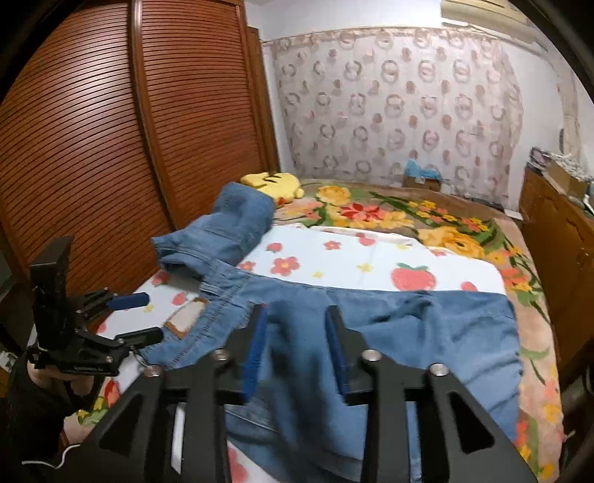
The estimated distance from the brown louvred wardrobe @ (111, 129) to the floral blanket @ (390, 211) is 1.26 m.
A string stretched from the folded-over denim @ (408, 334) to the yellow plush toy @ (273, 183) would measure 1.10 m.
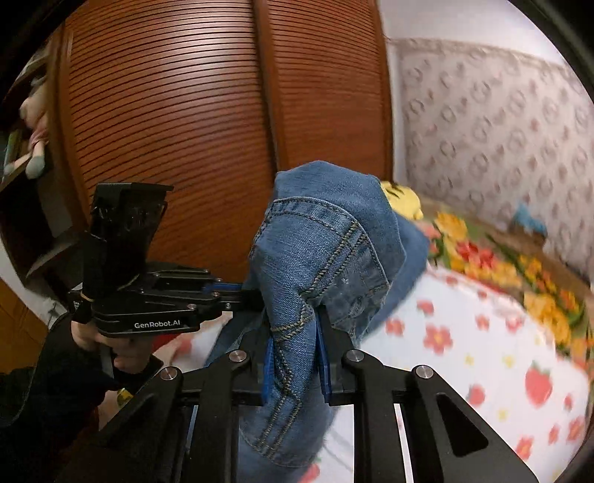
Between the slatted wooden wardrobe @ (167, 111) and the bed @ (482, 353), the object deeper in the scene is the slatted wooden wardrobe.
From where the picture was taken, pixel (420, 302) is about 0.38 m away.
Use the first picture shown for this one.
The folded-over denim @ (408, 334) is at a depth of 0.25 m.
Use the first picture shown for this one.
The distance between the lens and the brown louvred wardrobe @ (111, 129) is 0.56 m.
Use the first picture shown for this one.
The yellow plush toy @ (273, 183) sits 1.21 m from the camera.
